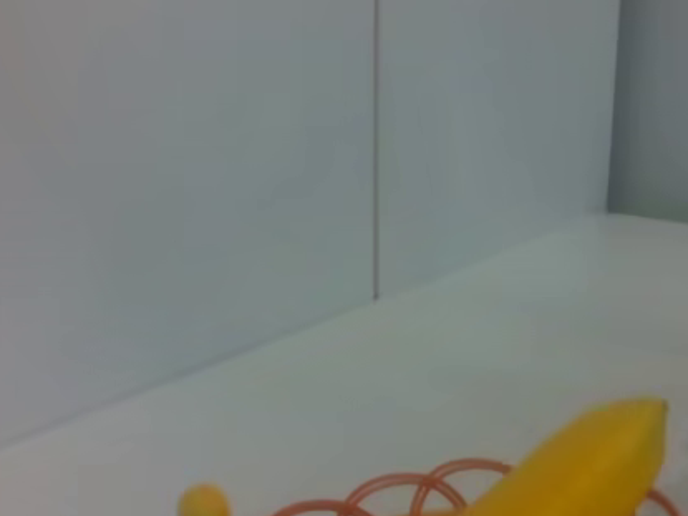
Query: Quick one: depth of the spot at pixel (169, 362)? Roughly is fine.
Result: It's roughly 0.58 m from the lens.
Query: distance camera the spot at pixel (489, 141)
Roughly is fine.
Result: Close to 0.83 m.
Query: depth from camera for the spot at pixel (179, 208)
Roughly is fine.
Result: It's roughly 0.57 m from the lens.
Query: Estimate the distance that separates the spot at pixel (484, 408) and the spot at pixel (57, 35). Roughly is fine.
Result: That's roughly 0.29 m.
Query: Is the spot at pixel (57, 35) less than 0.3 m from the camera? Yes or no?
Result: No.
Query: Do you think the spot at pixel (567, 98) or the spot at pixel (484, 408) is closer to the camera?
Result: The nearer one is the spot at pixel (484, 408).
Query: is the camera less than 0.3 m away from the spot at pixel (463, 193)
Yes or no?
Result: No.
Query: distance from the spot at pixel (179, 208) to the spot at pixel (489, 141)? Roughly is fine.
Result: That's roughly 0.34 m.
